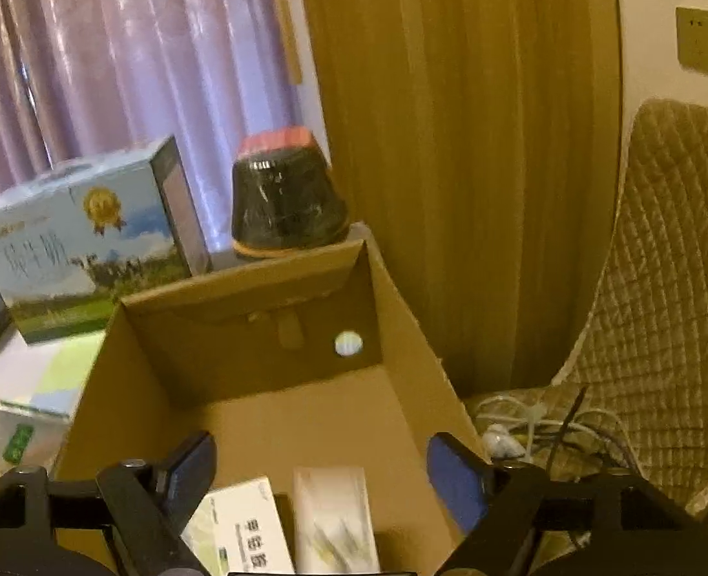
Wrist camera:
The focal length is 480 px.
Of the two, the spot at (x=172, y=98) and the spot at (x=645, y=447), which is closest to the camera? spot at (x=645, y=447)
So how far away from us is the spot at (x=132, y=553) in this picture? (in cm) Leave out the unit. 5.8
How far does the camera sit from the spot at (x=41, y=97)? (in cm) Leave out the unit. 119.4
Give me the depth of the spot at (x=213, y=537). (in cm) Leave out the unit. 28.2
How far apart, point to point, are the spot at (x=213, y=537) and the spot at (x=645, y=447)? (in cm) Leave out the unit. 65.6
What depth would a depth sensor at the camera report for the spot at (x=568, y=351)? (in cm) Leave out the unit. 95.0
